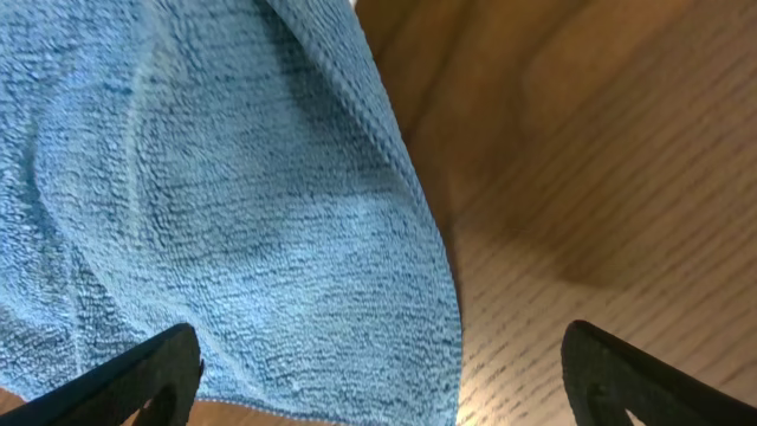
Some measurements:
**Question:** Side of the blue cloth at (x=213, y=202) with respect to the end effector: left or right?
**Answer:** Left

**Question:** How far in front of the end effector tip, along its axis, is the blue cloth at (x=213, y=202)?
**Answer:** 3.6 cm

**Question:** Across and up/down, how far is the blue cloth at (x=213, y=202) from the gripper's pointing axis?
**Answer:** Left: 5.0 cm, up: 2.5 cm

